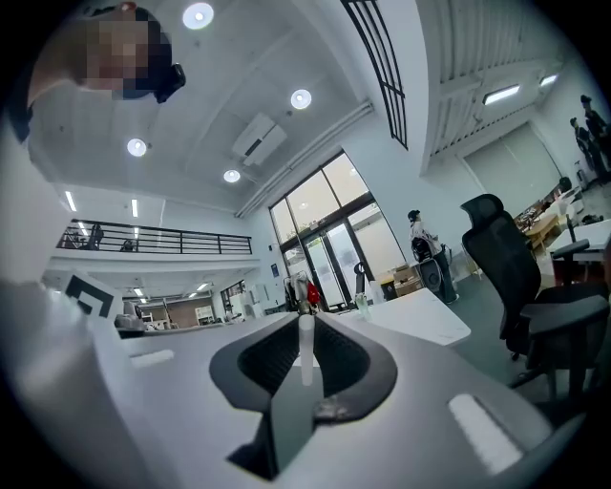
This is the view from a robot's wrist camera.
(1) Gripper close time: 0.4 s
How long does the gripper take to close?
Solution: 0.4 s
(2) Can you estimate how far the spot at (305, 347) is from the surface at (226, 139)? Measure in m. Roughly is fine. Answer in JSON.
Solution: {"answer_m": 4.8}
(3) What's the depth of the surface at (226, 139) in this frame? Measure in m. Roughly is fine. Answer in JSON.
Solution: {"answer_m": 3.2}
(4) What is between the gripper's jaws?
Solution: A pale, slim upright object
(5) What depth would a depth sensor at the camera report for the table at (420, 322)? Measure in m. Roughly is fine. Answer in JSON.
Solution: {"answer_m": 0.4}
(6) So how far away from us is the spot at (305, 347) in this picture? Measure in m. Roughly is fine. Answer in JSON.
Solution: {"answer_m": 0.1}
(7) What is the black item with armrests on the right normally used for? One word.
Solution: Sitting
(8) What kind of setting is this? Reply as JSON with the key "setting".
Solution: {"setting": "indoor workspace"}
